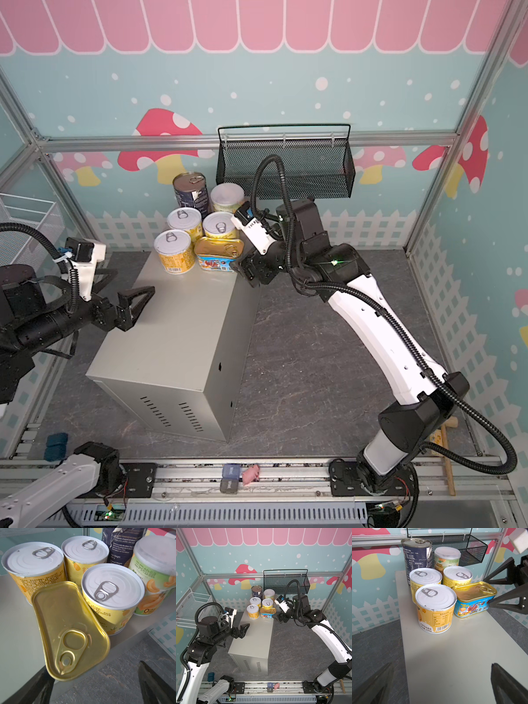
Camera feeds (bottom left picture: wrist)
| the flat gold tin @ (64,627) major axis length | 0.100 meters |
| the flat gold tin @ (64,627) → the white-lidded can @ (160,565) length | 0.117 meters |
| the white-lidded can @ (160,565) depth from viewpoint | 0.105 meters |
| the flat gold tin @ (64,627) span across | 0.054 meters |
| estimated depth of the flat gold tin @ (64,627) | 0.096 meters |
